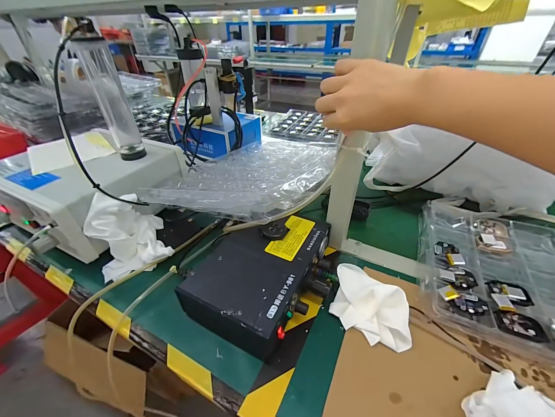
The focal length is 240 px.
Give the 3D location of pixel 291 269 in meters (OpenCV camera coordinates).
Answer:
(0.021, 0.092, 0.367)

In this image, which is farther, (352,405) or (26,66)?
(26,66)

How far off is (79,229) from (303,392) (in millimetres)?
425

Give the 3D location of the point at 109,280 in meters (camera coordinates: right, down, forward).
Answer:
(-0.292, 0.126, 0.419)

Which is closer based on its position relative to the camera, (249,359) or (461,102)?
(461,102)

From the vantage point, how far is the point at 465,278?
39.3cm

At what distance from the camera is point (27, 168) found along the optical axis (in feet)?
1.598

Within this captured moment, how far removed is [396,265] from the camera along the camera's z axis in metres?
0.446

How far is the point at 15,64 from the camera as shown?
58.96 inches

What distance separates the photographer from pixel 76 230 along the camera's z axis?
1.331ft

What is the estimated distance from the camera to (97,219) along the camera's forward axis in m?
0.411

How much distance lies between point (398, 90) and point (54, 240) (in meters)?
0.581

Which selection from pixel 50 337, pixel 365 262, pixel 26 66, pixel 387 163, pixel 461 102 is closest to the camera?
pixel 461 102

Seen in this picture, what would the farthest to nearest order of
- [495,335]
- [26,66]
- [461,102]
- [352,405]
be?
[26,66]
[495,335]
[352,405]
[461,102]

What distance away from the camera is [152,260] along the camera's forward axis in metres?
0.425

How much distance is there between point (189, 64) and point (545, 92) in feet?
2.548

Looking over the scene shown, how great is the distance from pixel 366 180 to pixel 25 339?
1.410m

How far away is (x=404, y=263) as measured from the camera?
0.449m

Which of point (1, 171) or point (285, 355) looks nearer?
point (285, 355)

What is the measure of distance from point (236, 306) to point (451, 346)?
0.296 m

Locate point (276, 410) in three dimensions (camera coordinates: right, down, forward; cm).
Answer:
(-0.1, 23.4, 28.0)

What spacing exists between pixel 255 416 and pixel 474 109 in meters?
0.368

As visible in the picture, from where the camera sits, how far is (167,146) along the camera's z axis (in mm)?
572
